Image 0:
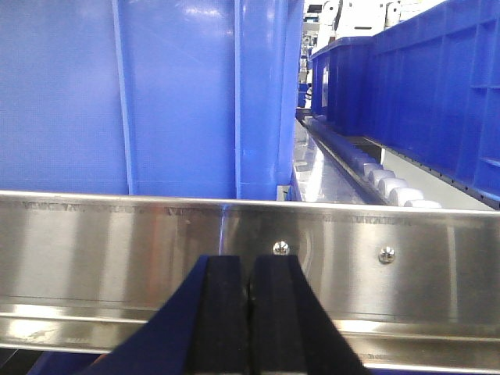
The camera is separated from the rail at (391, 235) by 8.4 inches.
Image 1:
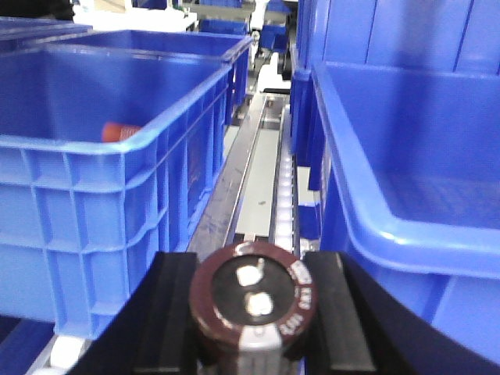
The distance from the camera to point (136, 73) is 24.3 inches.
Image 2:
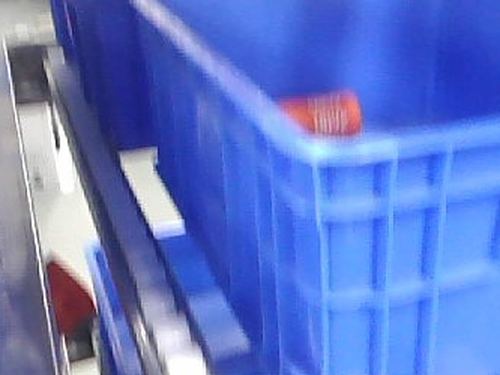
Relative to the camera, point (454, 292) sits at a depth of 14.2 inches.
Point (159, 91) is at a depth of 23.7 inches.
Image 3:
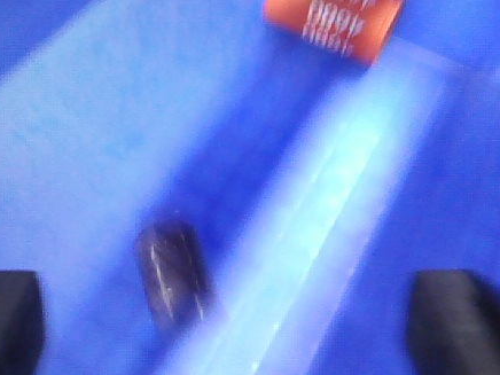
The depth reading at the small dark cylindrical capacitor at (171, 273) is 11.5 inches.
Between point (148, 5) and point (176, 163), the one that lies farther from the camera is point (148, 5).
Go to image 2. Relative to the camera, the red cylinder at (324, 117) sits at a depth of 26.6 inches.
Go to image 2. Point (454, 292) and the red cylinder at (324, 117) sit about 13.3 inches from each other.
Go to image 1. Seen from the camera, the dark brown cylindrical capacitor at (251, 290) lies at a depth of 3.3 inches.
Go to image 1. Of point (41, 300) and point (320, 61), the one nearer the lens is point (41, 300).
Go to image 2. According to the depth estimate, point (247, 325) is 17.8 inches from the camera.
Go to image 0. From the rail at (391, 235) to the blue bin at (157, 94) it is 6.2 inches.
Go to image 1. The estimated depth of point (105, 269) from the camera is 10.8 inches.
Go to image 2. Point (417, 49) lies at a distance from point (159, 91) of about 11.3 inches.
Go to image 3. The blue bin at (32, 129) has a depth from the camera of 13.3 inches.
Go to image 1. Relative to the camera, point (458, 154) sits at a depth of 23.4 inches.
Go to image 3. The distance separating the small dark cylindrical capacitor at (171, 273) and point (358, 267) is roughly 4.0 inches.
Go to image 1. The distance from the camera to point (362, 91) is 22.9 inches.
